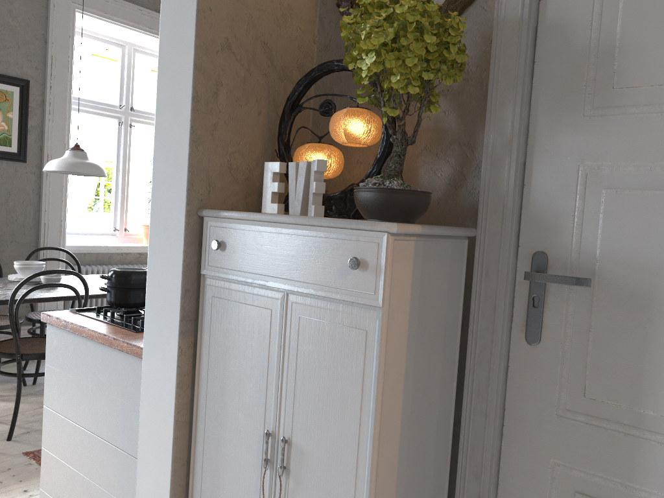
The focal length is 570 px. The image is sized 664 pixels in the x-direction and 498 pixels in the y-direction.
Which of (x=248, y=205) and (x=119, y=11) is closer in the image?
(x=248, y=205)

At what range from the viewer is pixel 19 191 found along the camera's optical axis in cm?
434

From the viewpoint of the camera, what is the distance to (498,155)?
142 centimetres

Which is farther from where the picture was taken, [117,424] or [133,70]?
[133,70]

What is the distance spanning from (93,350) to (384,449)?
1208mm

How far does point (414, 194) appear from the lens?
1328mm

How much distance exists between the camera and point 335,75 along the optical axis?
1.83 m

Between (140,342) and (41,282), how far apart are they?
7.94 ft

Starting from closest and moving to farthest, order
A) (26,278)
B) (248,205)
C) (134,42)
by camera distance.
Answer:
(248,205), (26,278), (134,42)

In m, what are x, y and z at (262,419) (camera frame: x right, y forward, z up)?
(-0.23, 1.43, -0.42)

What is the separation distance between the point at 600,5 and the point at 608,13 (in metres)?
0.03

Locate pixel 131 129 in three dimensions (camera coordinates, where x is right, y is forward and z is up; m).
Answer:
(-2.12, 5.40, 1.13)

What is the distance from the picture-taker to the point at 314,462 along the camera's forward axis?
132cm

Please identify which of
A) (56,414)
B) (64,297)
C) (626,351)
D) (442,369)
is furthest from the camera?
(64,297)

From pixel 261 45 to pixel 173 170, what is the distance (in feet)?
1.51

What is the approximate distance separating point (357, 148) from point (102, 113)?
421 cm

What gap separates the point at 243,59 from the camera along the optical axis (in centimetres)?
166

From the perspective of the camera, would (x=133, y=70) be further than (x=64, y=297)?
Yes

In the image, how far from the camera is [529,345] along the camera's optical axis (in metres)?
1.41

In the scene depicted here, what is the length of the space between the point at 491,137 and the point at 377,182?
12.8 inches

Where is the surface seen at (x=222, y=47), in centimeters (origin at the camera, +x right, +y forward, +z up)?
(-37, 159, 56)

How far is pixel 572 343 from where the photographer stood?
135 centimetres

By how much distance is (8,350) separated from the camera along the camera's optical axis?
315 cm
